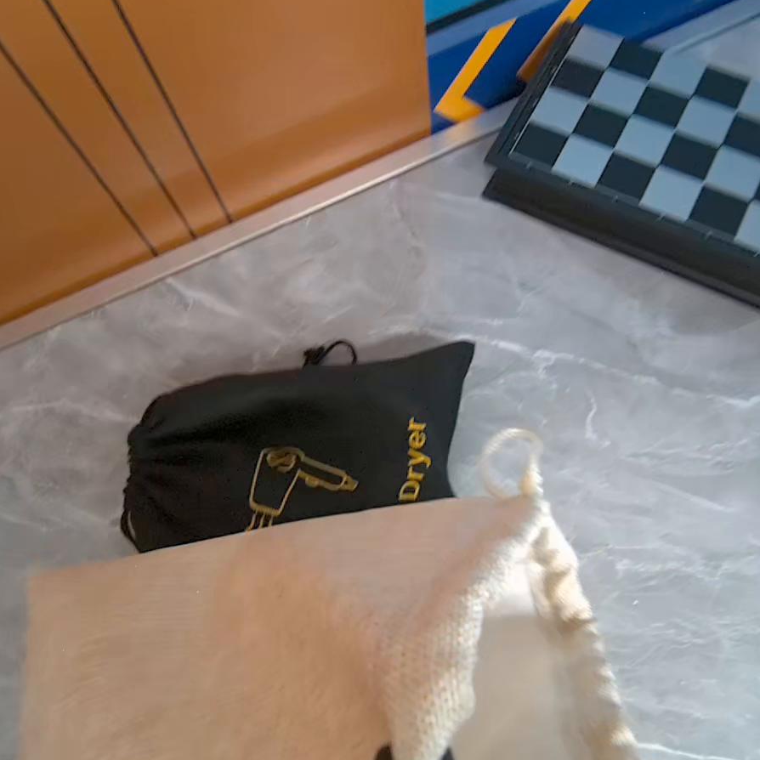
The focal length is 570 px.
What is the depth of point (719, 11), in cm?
54.3
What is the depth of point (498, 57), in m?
0.50
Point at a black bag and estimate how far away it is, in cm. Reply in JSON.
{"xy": [250, 451], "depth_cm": 34.9}
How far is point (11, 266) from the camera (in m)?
0.47
